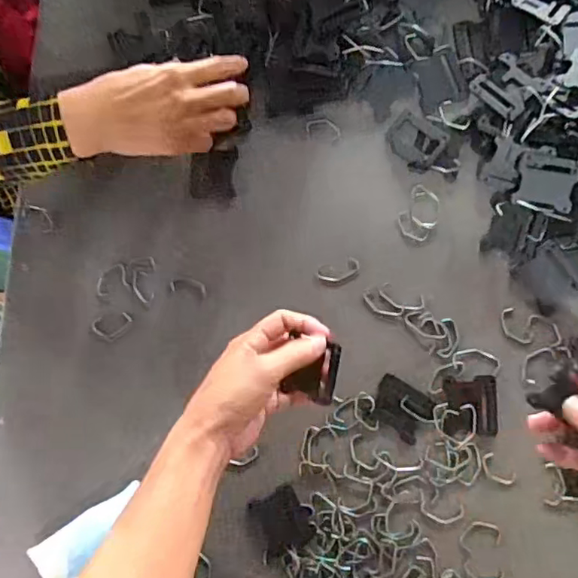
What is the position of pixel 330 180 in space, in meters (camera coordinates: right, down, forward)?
(0.038, -0.102, 0.513)

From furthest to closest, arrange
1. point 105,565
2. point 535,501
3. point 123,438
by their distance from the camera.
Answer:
1. point 123,438
2. point 535,501
3. point 105,565

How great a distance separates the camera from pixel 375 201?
1.648 ft

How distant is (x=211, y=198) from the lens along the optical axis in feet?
1.702

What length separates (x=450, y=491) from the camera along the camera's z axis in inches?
18.50

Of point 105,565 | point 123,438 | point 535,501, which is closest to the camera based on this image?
point 105,565

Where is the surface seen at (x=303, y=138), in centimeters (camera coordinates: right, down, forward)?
(1.4, -14.2, 51.7)

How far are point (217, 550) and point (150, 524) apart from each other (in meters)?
0.195

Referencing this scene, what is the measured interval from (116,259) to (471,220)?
333 mm

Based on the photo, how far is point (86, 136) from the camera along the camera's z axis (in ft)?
1.462

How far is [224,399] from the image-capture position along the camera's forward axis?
36.6 centimetres

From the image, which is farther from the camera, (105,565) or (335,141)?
(335,141)

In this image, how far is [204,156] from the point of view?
1.685ft

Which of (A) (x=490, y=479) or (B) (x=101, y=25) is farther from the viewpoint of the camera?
(B) (x=101, y=25)

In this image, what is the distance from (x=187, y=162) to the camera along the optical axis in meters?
0.515

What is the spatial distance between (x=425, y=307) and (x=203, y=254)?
0.209 metres

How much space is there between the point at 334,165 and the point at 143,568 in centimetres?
36.3

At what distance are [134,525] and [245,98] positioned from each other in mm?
346

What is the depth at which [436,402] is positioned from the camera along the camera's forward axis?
0.476m

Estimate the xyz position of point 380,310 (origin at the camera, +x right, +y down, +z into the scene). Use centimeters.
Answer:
(8.1, 1.9, 48.7)

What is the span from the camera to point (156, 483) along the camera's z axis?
1.098 feet

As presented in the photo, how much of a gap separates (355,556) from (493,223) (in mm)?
312

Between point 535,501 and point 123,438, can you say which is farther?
point 123,438
